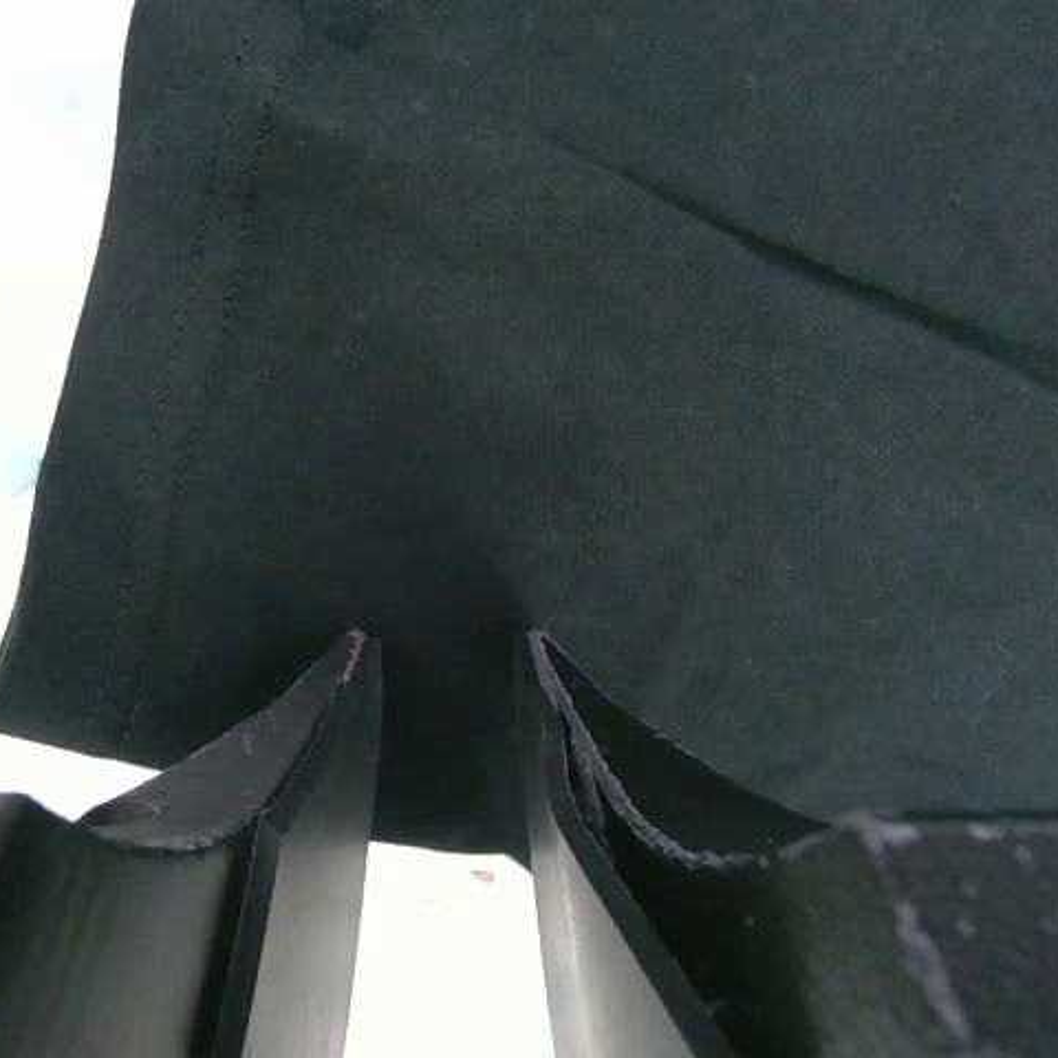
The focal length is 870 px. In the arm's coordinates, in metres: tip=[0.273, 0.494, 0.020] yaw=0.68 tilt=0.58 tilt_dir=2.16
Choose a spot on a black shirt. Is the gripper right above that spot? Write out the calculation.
Black shirt: at (655, 397)
Where the gripper would land: (442, 641)
Gap right in the picture ~ 0.035 m
Gap up in the picture ~ 0.042 m
Picture right, in the arm's axes = (cos(yaw), sin(yaw)) = (cos(0.68), sin(0.68)) = (0.778, 0.629)
Picture up, in the arm's axes = (-sin(yaw), cos(yaw)) = (-0.629, 0.778)
Move = gap right * picture right + gap up * picture up = 0.035 * (0.778, 0.629) + 0.042 * (-0.629, 0.778) = (0.001, 0.055) m
New position = tip + move = (0.273, 0.494) + (0.001, 0.055) = (0.274, 0.549) m
Distance to move = sqrt(0.001**2 + 0.055**2) = 0.055 m
Lined up (within 0.02 m)? 0.055 >= 0.02, so no
